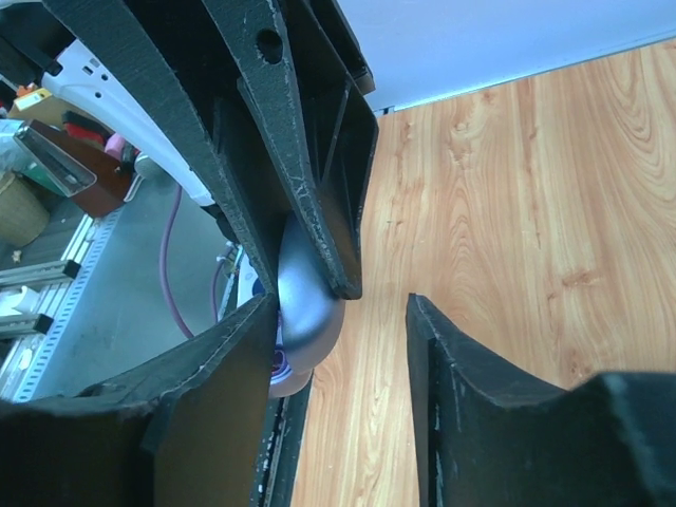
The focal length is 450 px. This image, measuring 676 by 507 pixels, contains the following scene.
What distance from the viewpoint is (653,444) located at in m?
0.030

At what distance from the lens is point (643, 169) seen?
1.530 ft

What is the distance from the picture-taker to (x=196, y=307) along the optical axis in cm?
66.1

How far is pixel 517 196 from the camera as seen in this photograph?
20.49 inches

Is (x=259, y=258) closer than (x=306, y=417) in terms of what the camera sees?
Yes

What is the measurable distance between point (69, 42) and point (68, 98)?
50 millimetres

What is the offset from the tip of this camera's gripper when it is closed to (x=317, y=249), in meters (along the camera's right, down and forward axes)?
(-0.006, -0.018, -0.006)

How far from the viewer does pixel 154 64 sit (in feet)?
0.450

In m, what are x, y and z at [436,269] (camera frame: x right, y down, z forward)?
(0.113, 0.019, 0.516)

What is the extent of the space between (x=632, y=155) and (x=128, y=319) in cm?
72.4

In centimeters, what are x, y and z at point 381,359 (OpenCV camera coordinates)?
(4.8, 11.4, 48.8)

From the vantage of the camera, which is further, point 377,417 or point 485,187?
point 485,187

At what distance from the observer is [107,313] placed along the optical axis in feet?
2.474

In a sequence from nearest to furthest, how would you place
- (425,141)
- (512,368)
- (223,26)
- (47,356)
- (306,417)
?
(512,368) < (223,26) < (306,417) < (425,141) < (47,356)

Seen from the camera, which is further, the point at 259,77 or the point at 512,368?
the point at 259,77

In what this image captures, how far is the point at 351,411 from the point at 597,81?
501mm

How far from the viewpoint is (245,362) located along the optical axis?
10.3 cm

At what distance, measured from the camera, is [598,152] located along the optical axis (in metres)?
0.501

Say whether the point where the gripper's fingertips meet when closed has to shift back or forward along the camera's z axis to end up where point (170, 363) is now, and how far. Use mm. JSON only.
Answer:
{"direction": "back", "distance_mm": 60}

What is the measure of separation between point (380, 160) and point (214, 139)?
0.531 meters

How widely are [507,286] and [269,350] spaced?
1.288ft

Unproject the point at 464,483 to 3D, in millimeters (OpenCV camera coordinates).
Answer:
(17, 31, 61)

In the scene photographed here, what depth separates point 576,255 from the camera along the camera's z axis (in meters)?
0.451

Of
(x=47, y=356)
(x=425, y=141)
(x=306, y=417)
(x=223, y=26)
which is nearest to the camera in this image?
(x=223, y=26)

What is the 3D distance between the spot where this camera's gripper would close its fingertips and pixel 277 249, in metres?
0.028

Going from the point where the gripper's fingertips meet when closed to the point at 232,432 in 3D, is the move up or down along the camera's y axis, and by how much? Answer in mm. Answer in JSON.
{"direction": "down", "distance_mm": 19}

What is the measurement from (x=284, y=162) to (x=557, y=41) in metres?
0.665
